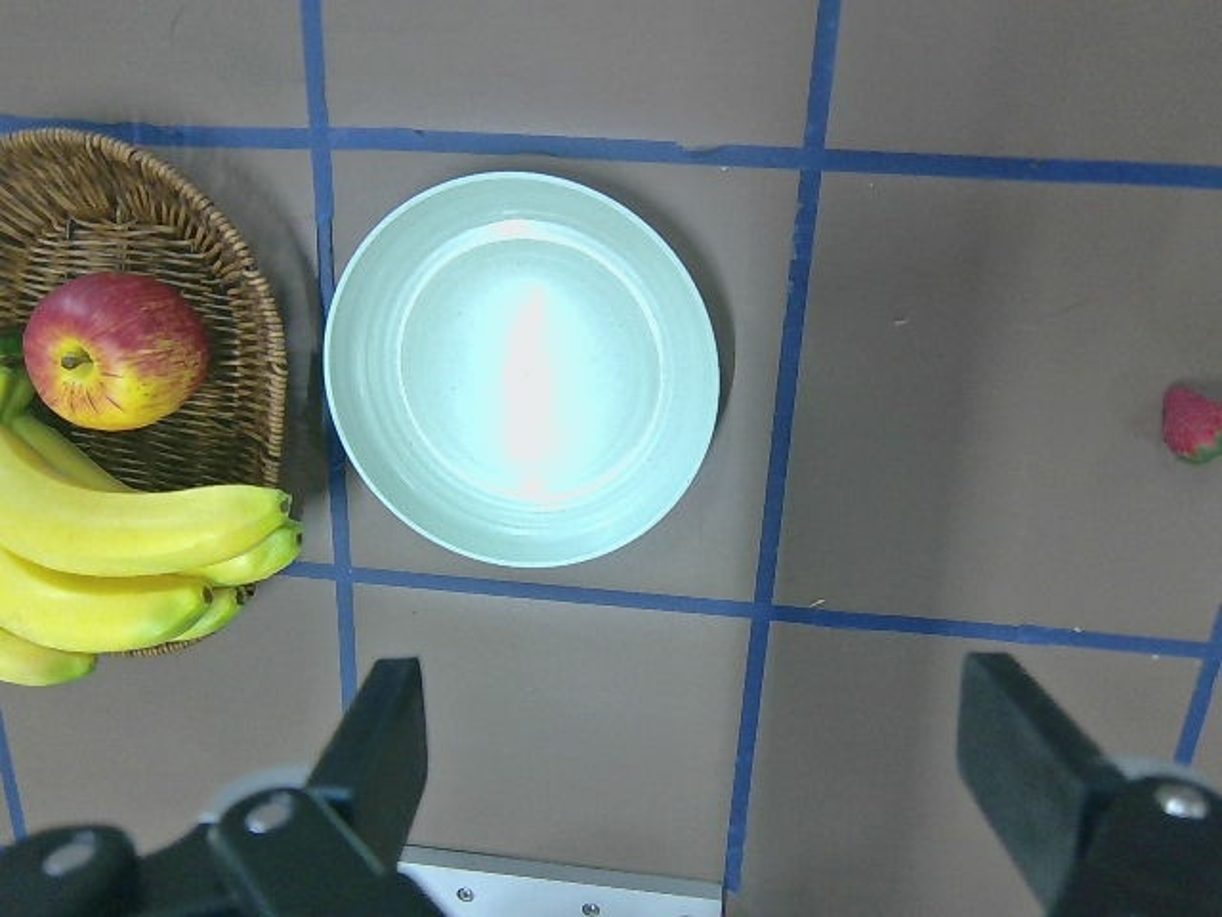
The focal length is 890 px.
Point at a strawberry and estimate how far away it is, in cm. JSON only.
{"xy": [1190, 415], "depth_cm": 41.5}
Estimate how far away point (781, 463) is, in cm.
46.2
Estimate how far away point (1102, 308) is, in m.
0.422
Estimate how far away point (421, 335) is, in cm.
45.3
